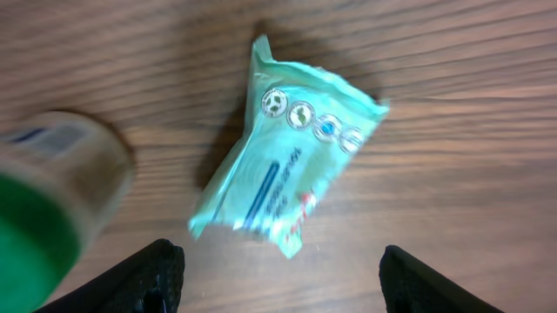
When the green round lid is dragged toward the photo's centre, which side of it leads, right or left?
Right
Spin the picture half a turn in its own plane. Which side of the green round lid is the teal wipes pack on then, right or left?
Left
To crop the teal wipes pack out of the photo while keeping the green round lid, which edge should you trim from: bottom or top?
Top
